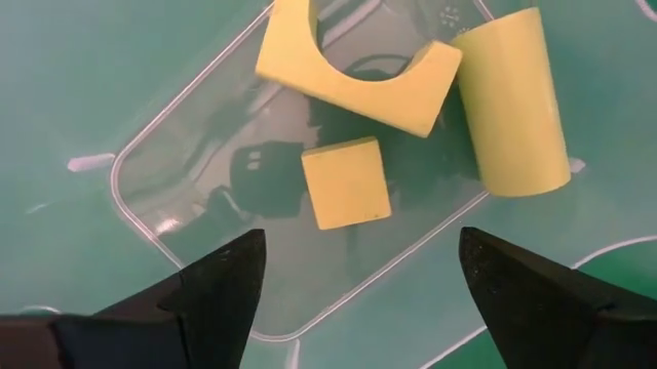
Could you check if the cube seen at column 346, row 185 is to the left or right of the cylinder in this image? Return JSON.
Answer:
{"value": "left"}
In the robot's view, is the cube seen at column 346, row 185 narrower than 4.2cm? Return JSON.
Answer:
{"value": true}
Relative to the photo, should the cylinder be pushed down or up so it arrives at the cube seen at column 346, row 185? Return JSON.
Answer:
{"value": "down"}
